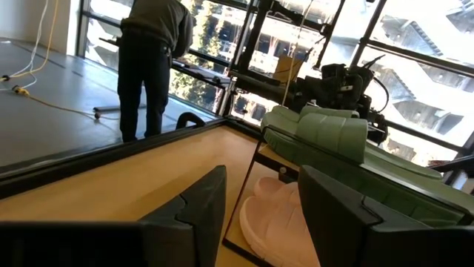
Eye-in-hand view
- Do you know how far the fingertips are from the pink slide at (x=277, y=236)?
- 288mm
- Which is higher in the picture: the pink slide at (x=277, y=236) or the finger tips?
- the finger tips
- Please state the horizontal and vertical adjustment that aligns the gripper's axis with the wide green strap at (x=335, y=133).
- right: 87mm and down: 25mm
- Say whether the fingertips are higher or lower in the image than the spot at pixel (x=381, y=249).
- higher
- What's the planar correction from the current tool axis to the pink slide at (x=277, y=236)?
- right: 47mm and down: 210mm
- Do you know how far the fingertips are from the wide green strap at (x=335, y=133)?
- 160mm
